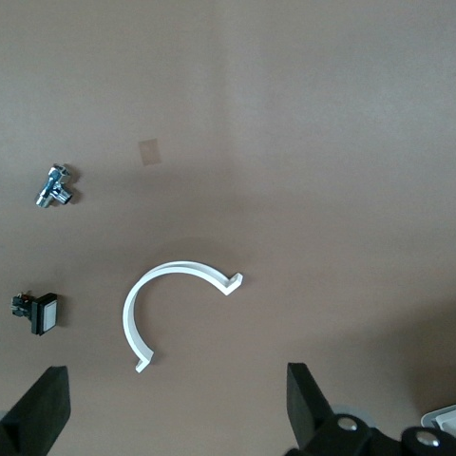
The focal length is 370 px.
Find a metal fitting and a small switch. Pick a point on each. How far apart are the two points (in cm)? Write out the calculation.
Metal fitting: pixel (53, 185), depth ≈ 46.1 cm
Small switch: pixel (39, 313), depth ≈ 49.0 cm
Offset in the image plane ≈ 17.1 cm
Depth offset = 49.0 − 46.1 = 2.9 cm
Total distance = √(offset in the image plane² + depth offset²) = √(17.1² + 2.9²) = 17.3 cm
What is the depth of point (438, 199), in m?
0.420
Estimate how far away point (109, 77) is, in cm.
43.2
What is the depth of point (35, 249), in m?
0.501
